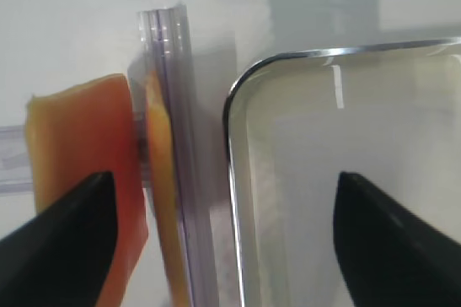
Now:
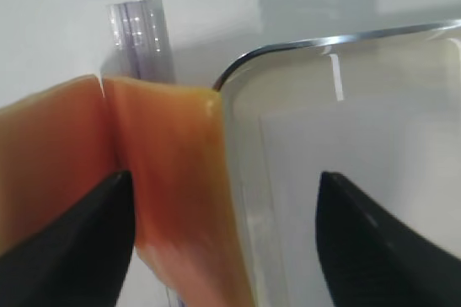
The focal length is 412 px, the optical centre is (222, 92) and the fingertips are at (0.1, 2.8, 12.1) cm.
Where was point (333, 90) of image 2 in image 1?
[334, 99]
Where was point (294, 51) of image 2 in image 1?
[304, 60]
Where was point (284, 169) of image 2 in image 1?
[292, 170]
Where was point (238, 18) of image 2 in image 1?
[254, 28]
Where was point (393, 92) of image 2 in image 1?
[395, 101]
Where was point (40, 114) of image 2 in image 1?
[84, 103]
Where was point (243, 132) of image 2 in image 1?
[255, 134]
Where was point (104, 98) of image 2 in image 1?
[131, 96]
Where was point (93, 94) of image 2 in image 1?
[122, 91]
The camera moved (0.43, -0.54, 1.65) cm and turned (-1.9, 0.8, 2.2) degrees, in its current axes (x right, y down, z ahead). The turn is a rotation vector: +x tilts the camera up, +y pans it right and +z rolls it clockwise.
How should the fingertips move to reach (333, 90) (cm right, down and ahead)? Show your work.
Match in image 1: (334, 99)
Lens distortion: small, but there's too little parallax to triangulate reliably
Depth ≈ 18.2 cm
Right of the camera = (x − centre x) × depth / focal length = (333 − 222) × 18.2 / 412 = 4.9 cm
Down from the camera = (y − centre y) × depth / focal length = (90 − 92) × 18.2 / 412 = -0.1 cm
From the fingertips = (right, down, depth) − fingertips = (4.9, -0.1, 18.2) − (0.1, 2.8, 12.1) = (4.8, -2.9, 6.1) cm
Would the fingertips close on that exact spot? no
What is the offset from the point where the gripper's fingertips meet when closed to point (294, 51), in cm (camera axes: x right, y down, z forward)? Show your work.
Match in image 1: (304, 60)
Lens distortion: small
Without the rotation = (304, 60) rotated by (1.9, -0.8, -2.2) degrees = (297, 43)
Disparity in y = 43 − 51 = -8 px, too small to triangulate
Depth ≈ 17.8 cm
Right of the camera = (x − centre x) × depth / focal length = (294 − 222) × 17.8 / 412 = 3.1 cm
Down from the camera = (y − centre y) × depth / focal length = (51 − 92) × 17.8 / 412 = -1.8 cm
From the fingertips = (right, down, depth) − fingertips = (3.1, -1.8, 17.8) − (0.1, 2.8, 12.1) = (3.0, -4.6, 5.7) cm
Would the fingertips close on that exact spot? no
